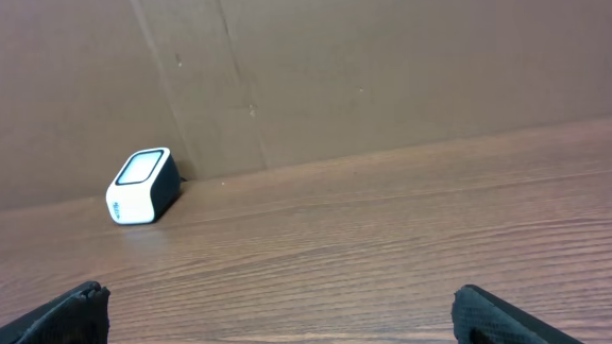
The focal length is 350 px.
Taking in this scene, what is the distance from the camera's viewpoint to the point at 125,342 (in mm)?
335

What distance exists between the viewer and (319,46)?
1.831ft

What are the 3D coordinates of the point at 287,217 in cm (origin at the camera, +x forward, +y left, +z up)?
(49.0, 2.7, -6.4)

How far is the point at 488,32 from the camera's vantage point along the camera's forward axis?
0.530 m

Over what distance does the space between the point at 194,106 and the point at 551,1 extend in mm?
579

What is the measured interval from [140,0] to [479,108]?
23.00 inches

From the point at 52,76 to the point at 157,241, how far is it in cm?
40.4

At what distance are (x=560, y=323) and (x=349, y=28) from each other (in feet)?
1.491

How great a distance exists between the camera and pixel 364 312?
0.315 meters

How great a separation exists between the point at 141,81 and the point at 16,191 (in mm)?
465

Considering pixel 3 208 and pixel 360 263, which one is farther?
pixel 3 208

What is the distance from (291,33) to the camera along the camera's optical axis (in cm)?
55.3

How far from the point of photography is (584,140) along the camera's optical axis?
1.684 feet

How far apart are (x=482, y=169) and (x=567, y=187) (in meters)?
0.101

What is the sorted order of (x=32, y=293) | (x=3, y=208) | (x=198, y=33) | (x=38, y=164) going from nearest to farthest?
(x=32, y=293), (x=198, y=33), (x=38, y=164), (x=3, y=208)

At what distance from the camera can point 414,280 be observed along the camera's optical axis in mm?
338

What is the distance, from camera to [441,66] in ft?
1.826

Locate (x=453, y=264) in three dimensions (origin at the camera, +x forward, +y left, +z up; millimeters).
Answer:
(348, -146, -92)

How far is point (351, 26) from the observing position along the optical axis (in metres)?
0.541

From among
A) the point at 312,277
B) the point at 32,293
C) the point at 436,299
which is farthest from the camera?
the point at 32,293

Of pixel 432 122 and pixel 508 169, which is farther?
pixel 432 122

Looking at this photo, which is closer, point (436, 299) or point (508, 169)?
point (436, 299)

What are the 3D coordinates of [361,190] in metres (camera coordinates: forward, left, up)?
(0.517, -0.082, -0.028)
